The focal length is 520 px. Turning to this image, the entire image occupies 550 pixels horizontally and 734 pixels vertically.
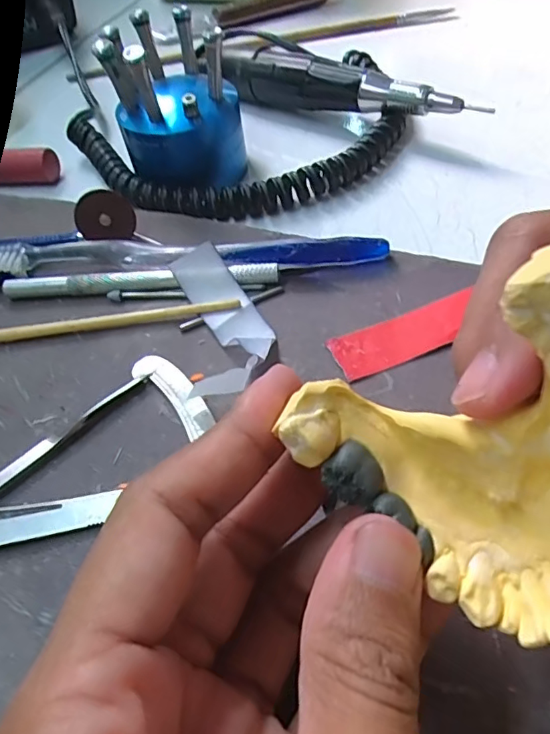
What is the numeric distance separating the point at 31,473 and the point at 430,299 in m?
0.155

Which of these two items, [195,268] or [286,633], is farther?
[195,268]

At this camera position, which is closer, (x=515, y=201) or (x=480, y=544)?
(x=480, y=544)

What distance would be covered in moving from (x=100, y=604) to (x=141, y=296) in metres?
0.148

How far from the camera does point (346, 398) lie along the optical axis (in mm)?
108

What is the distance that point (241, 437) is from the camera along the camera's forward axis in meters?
0.105

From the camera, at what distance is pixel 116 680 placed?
7.9 cm

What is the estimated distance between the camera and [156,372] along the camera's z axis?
0.187 metres

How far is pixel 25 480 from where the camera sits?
0.166 metres

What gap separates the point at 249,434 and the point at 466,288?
5.12 inches

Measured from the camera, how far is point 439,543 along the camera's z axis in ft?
0.327

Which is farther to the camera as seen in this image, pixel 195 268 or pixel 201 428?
pixel 195 268

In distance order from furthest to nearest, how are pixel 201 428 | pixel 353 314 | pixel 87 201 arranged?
pixel 87 201, pixel 353 314, pixel 201 428

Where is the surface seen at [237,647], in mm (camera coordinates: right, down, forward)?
(-8, 61, 113)

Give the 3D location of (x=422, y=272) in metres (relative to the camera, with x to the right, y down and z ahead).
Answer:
(0.060, -0.038, 0.210)

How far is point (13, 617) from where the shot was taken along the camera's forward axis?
142mm

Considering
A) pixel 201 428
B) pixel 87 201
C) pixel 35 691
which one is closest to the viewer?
pixel 35 691

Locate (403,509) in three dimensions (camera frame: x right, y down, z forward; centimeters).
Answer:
(2.5, 2.8, 10.1)

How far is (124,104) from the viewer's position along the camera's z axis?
241 millimetres

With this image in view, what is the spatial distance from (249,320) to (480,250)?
105 millimetres

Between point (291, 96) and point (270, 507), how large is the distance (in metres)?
0.251

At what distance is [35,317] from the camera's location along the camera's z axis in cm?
21.8

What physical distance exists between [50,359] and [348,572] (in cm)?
15.1
